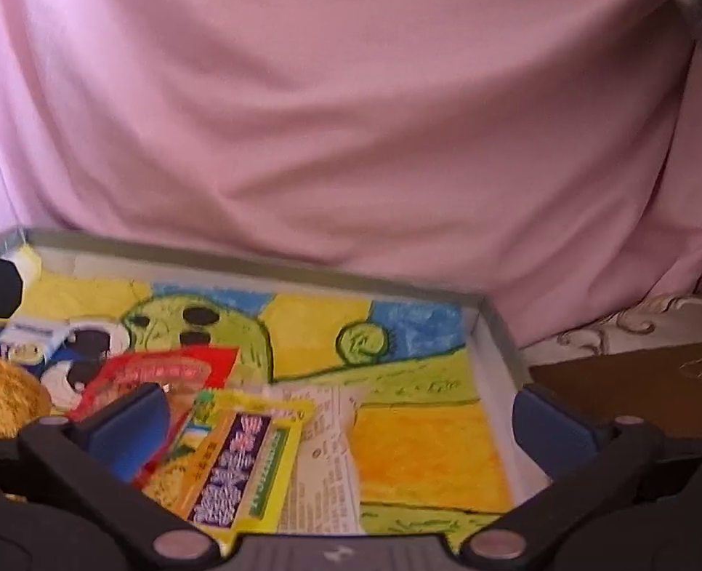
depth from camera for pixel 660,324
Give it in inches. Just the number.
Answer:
12.6
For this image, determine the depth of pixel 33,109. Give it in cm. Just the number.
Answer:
33.8
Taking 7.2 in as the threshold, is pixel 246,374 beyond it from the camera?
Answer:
yep
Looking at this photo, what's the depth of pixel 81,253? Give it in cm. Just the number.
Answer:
35.8
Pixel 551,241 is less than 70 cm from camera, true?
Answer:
yep
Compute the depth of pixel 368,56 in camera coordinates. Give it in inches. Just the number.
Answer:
13.4
